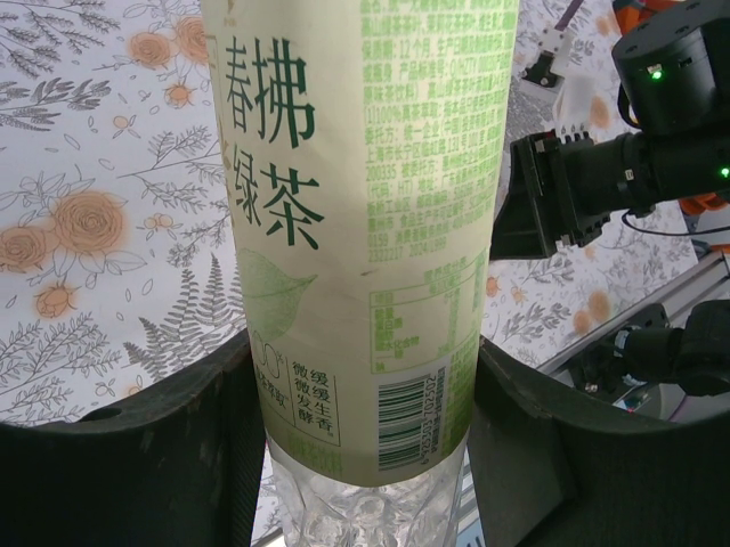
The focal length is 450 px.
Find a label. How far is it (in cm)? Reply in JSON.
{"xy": [361, 111], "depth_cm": 6.0}
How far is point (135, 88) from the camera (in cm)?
32.8
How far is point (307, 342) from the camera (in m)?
0.08
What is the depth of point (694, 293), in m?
0.64
